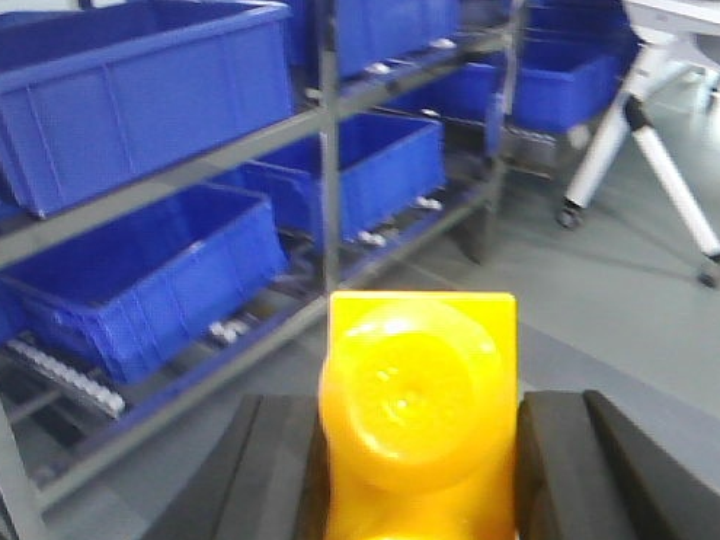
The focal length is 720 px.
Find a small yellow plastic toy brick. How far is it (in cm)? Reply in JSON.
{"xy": [419, 366], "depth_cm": 9.7}
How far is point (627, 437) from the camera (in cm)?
9.5
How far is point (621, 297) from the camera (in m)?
1.96
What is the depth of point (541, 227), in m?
2.24
